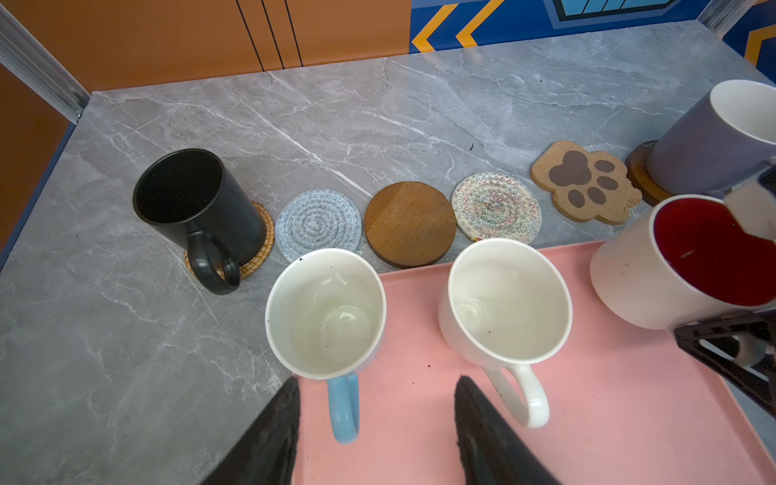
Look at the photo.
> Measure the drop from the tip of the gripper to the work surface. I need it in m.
0.18 metres
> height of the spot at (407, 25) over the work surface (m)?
0.03 metres
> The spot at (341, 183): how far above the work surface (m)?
0.00 metres
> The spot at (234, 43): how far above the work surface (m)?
0.03 metres
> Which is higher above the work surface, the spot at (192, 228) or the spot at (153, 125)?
the spot at (192, 228)
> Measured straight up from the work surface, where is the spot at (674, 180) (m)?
0.03 metres
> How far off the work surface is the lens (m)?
0.29 metres
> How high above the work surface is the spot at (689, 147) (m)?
0.06 metres
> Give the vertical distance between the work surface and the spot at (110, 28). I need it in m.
0.07 metres
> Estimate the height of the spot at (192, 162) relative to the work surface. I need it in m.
0.09 metres
